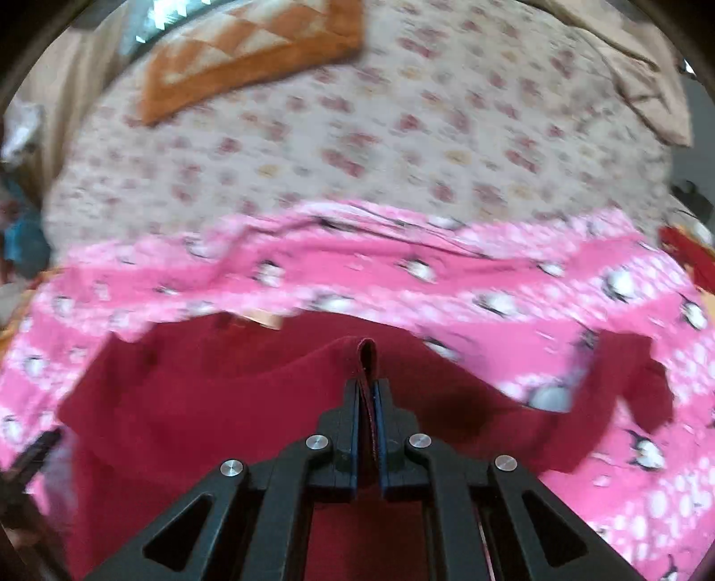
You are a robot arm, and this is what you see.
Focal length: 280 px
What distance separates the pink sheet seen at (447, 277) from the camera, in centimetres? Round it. 31 cm
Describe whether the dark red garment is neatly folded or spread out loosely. spread out loosely
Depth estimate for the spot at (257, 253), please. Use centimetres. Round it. 33 cm
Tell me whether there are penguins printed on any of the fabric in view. Yes, the pink fabric has penguins printed on it.
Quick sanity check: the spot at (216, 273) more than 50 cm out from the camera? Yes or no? no
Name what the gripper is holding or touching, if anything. a dark red garment
